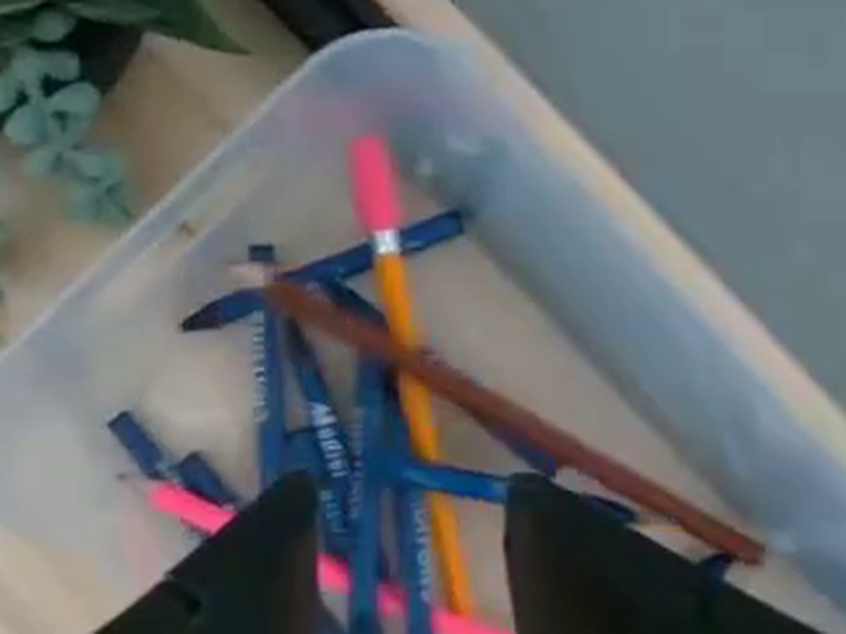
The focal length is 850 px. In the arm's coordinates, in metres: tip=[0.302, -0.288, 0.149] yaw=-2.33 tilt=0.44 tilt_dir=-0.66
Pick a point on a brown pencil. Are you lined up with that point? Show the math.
Brown pencil: pixel (526, 429)
Spot straight below the gripper: (399, 459)
Offset right in the picture ≈ 0.036 m
Offset up in the picture ≈ 0.008 m
Picture right, in the arm's axes = (cos(yaw), sin(yaw)) = (cos(-2.33), sin(-2.33)) = (-0.688, -0.725)
Picture up, in the arm's axes = (-sin(yaw), cos(yaw)) = (0.725, -0.688)
Move = offset right × picture right + offset up × picture up = 0.036 × (-0.688, -0.725) + 0.008 × (0.725, -0.688) = (-0.019, -0.032) m
Target = tip + move = (0.302, -0.288) + (-0.019, -0.032) = (0.283, -0.320) m
Length of the move = √((-0.019)² + (-0.032)²) = 0.037 m
Lined up (within 0.02 m)? 0.037 ≥ 0.02, so no
